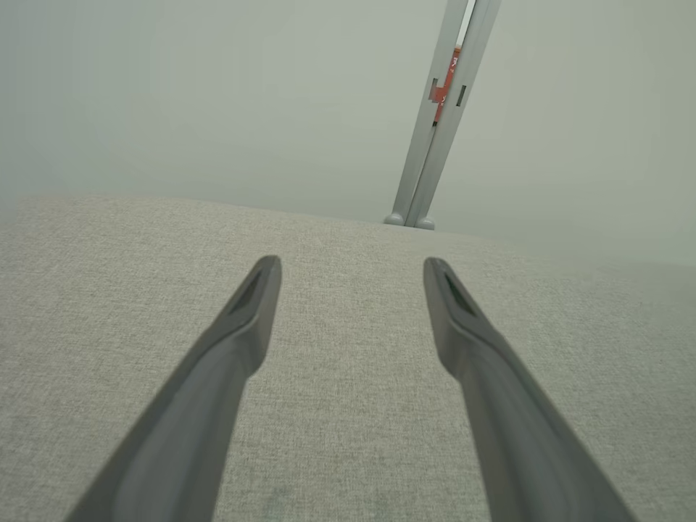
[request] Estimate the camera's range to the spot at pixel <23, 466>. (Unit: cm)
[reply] About 15.5 centimeters.
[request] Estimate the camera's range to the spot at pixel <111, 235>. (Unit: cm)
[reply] About 30.4 centimeters.
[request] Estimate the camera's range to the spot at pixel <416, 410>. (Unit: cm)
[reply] About 21.3 centimeters.
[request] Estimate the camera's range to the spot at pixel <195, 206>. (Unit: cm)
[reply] About 38.2 centimeters.
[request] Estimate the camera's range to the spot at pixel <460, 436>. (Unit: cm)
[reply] About 20.4 centimeters.
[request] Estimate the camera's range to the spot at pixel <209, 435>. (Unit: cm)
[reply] About 6.3 centimeters.
